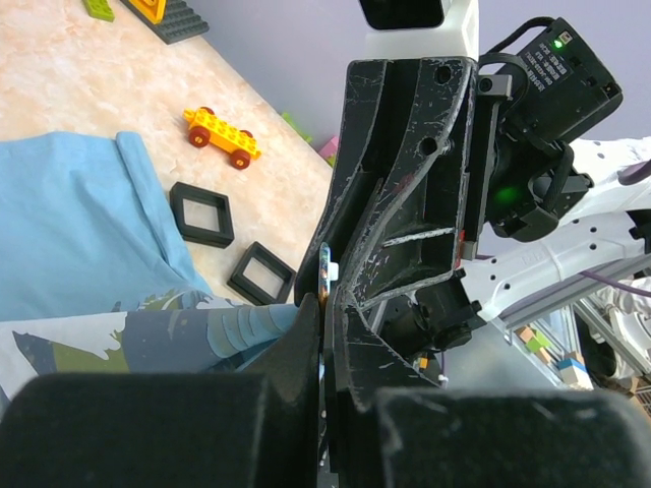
- Looking at this photo, what's the depth of point (594, 58) in millimeters? Roughly is fine.
- 227 millimetres
- Estimate the real-world distance between point (137, 455) and point (594, 58). Give it in millimeters. Roughly is fine.
- 274 millimetres
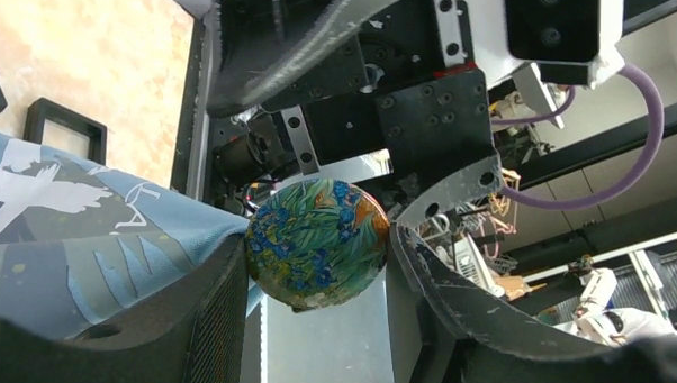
- Looking at this photo, what's the depth of point (357, 218) in millimeters? Roughly is fine.
- 140 millimetres
- Estimate the real-world distance between point (389, 37) and point (357, 218). Give it in millimeters. Roughly is fine.
- 116 millimetres
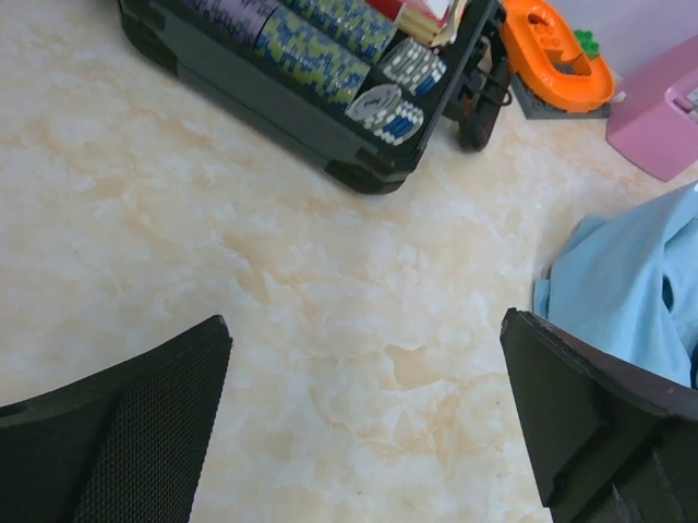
- Looking at this photo, what's the depth of point (183, 369) in millimeters? Roughly is fine.
- 111 millimetres
- Estimate the real-world distance between point (492, 78) and point (193, 86). Give it in millimeters. Roughly is fine.
- 256 millimetres
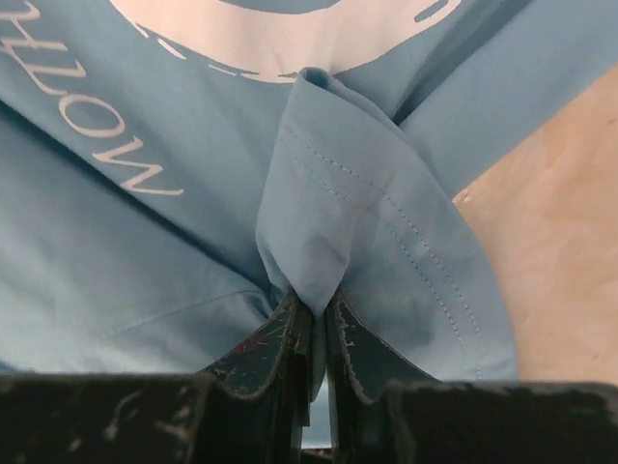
- Looking at this photo, what's the depth of point (138, 27) in millimeters? Roughly is fine.
- 125 millimetres
- Estimate the real-world distance between point (138, 27) and point (67, 251). Give it in millimeters. Roughly is fine.
- 79 millimetres
